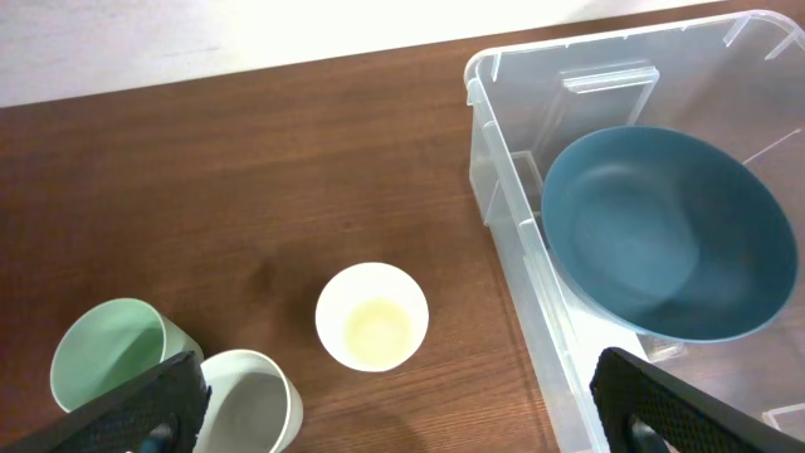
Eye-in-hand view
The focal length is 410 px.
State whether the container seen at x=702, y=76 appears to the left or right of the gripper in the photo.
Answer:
right
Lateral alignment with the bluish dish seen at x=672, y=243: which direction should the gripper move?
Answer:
right
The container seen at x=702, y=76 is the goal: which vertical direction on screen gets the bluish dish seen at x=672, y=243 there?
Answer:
up
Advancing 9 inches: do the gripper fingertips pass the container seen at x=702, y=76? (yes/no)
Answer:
no
